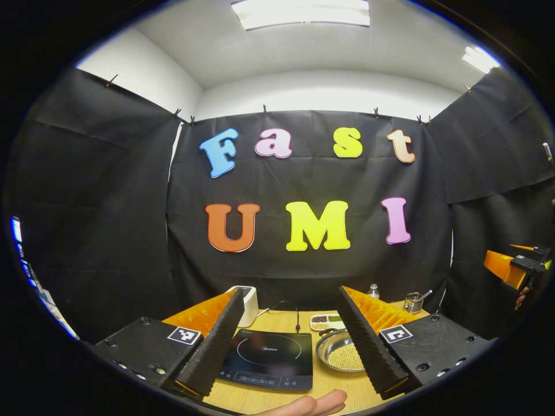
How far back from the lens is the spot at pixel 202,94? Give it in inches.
68.2

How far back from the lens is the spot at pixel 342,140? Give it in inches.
39.5

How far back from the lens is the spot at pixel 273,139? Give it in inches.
40.8

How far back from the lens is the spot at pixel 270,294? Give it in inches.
35.4

